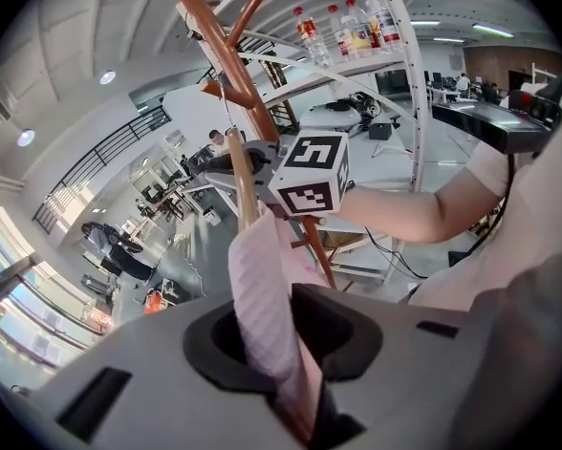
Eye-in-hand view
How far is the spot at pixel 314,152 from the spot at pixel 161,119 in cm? around 676.3 cm
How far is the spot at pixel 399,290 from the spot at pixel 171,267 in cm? around 320.4 cm
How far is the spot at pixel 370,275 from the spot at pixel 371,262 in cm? around 11.7 cm
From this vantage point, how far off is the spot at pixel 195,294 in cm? around 157.4 cm
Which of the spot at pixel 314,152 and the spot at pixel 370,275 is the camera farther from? the spot at pixel 370,275
